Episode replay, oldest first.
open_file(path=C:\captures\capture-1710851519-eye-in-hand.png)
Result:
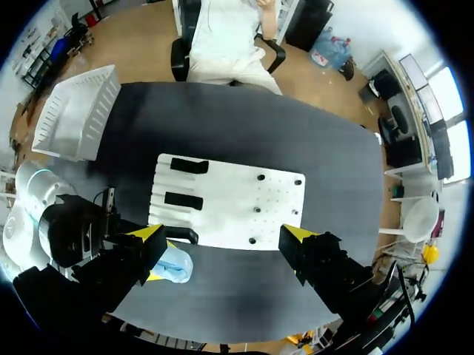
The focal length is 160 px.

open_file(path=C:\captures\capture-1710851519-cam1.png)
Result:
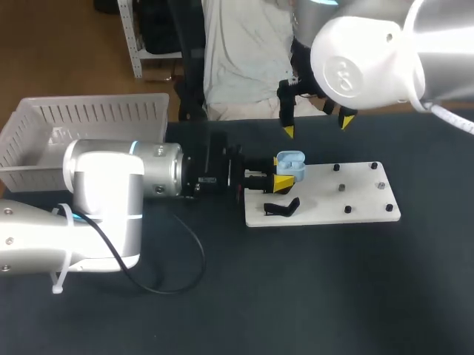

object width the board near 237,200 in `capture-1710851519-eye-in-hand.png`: 15.8 centimeters.
